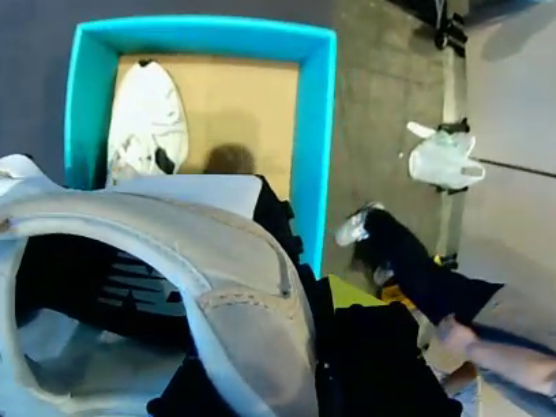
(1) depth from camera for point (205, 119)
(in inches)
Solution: 15.7in
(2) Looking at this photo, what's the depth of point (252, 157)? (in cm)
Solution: 42.8cm
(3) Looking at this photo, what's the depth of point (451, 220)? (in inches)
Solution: 59.1in
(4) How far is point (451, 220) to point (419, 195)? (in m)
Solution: 0.318m
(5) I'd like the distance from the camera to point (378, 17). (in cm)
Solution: 110.5cm
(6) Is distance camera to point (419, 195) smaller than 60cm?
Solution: no
